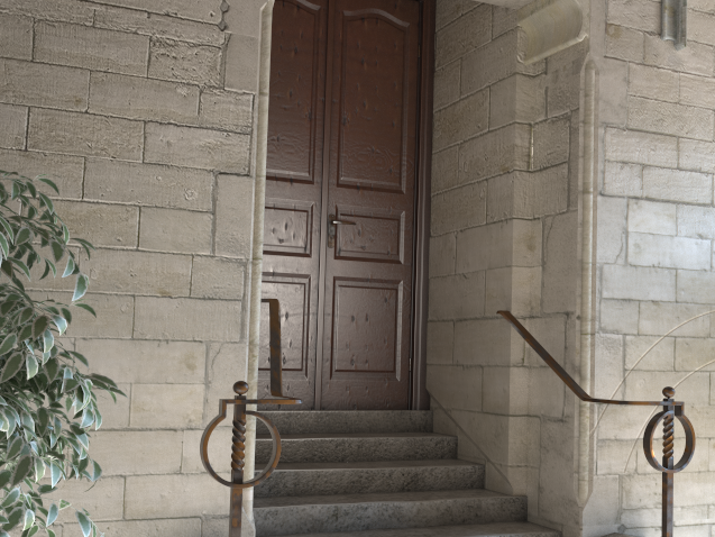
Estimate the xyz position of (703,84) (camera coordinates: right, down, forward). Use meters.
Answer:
(1.43, -0.76, 4.05)

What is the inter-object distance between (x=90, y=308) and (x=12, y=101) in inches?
33.8

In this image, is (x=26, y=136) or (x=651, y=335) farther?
(x=651, y=335)

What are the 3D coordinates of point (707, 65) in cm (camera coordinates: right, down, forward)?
(146, -84, 406)

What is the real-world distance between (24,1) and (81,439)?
1.42 meters

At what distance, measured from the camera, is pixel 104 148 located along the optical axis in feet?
10.2

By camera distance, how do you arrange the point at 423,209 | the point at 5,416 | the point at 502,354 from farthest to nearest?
the point at 423,209 → the point at 502,354 → the point at 5,416

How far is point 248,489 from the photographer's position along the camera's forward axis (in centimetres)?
321

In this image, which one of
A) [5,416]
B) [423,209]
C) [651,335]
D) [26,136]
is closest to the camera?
[5,416]

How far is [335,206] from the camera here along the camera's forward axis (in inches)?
184

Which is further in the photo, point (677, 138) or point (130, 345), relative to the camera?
point (677, 138)

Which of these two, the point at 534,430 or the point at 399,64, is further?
the point at 399,64

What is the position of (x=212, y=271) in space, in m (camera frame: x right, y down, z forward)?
(-0.46, 0.01, 3.21)

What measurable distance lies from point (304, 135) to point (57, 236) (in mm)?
2323

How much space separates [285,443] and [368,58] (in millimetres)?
1874

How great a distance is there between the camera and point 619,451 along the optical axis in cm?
377

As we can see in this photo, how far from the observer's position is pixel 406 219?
4.81 metres

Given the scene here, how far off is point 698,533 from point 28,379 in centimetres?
280

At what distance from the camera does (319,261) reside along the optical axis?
461 centimetres

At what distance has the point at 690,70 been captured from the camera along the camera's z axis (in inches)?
159

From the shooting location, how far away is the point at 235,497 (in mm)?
2865

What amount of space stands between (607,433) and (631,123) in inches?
48.1

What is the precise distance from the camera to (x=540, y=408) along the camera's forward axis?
399 cm
